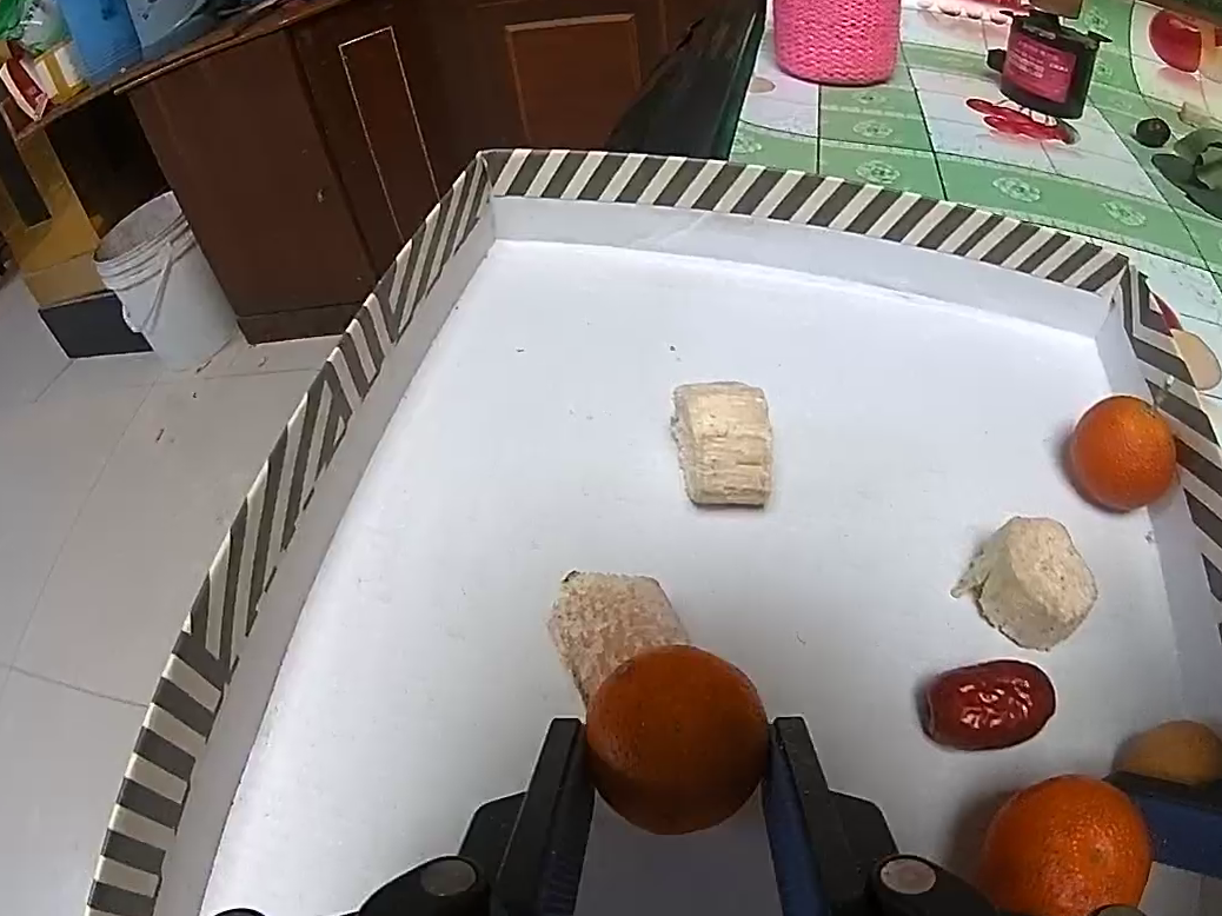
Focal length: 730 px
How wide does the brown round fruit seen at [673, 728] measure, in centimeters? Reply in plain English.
The width of the brown round fruit seen at [673, 728] is 2.9 centimeters.
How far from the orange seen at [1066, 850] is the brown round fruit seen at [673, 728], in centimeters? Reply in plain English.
Straight-line distance, the brown round fruit seen at [673, 728] to the orange seen at [1066, 850]: 6.9 centimeters.
